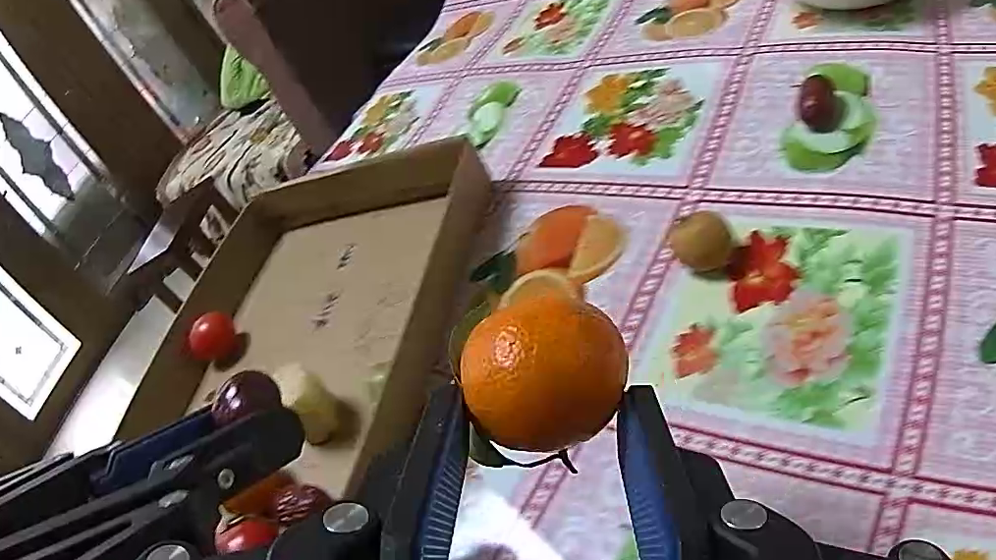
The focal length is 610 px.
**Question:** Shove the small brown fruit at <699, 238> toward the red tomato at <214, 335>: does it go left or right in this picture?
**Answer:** left

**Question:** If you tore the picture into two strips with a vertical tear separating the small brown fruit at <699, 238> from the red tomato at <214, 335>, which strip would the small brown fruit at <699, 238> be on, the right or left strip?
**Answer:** right

